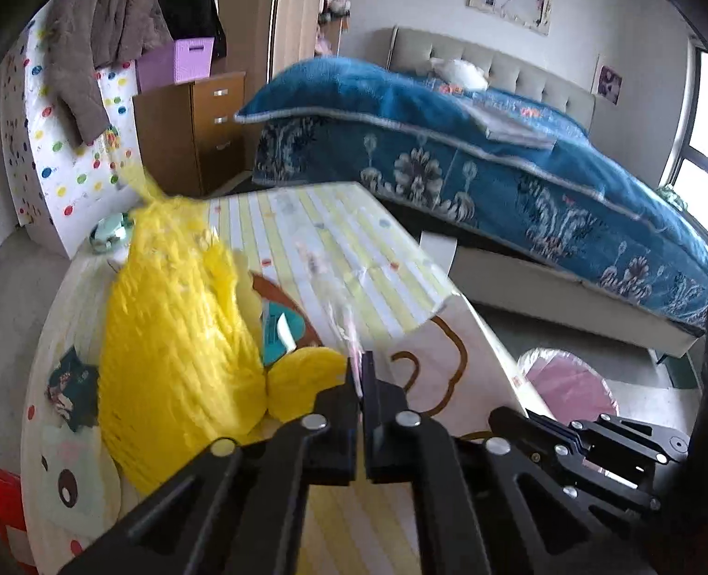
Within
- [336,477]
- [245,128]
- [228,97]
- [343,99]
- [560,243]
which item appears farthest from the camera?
[245,128]

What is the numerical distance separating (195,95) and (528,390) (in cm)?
139.6

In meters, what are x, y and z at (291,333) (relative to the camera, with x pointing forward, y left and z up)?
(0.178, 0.040, -0.029)

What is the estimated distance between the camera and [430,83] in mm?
1492

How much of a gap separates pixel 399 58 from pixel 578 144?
197.5 cm

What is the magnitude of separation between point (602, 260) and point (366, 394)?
26.43 inches

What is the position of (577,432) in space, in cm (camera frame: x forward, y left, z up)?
(10.1, -11.7, -7.5)

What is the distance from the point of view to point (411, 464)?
63 millimetres

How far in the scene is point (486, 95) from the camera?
1462 mm

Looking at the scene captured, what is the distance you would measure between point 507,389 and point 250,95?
160.5 centimetres

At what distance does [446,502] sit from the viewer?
0.04 m

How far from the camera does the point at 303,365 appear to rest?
0.13m

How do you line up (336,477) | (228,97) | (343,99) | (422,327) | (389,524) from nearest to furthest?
(336,477)
(389,524)
(422,327)
(343,99)
(228,97)

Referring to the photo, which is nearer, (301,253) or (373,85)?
(301,253)

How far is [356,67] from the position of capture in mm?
398

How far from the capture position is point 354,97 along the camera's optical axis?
0.38 m

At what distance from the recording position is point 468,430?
0.14m

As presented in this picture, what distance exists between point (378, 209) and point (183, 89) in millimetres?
1165

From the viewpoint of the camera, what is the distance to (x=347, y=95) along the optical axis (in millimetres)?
384

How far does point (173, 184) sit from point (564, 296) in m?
1.68

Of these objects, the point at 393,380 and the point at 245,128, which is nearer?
the point at 393,380

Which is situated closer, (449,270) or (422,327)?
(422,327)

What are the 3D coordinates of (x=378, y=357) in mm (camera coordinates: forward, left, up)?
(198, -17, -50)
